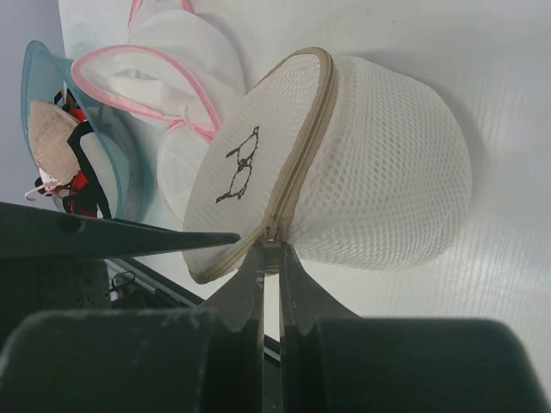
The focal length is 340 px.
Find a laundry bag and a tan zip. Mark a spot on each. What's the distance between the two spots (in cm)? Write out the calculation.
Laundry bag: pixel (339, 161), depth ≈ 16.0 cm
Tan zip: pixel (272, 230), depth ≈ 14.4 cm
Difference across the image ≈ 4.5 cm
Depth difference = 16.0 - 14.4 = 1.6 cm
Total distance = sqrt(difference across the image^2 + depth difference^2) = sqrt(4.5^2 + 1.6^2) = 4.8 cm
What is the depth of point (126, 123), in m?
0.538
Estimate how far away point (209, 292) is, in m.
0.504
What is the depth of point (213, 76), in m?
0.324
